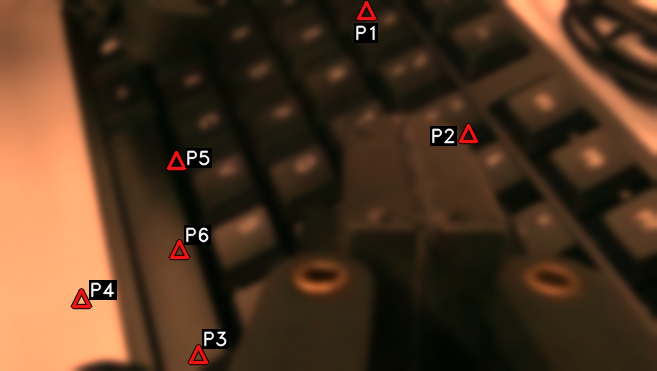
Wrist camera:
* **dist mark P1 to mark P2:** 6cm
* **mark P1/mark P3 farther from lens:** Mark P1
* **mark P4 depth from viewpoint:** 19cm
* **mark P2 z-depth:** 16cm
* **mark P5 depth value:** 19cm
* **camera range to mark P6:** 17cm
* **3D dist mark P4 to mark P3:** 5cm
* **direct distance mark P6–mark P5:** 3cm
